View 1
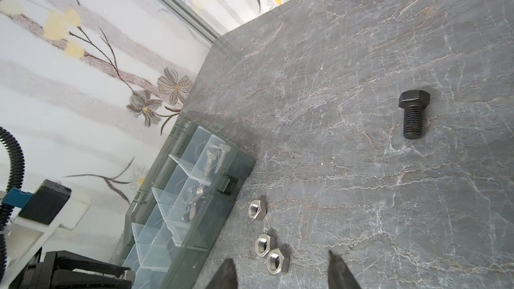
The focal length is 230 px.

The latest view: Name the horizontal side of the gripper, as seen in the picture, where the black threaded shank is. Right
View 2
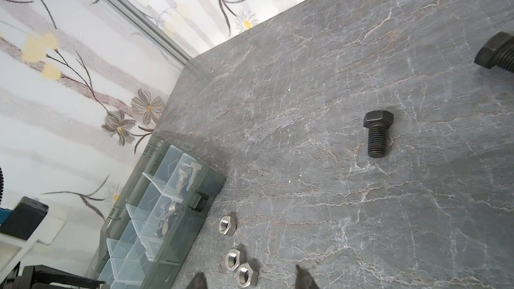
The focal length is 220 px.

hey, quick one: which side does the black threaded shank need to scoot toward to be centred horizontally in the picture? Left
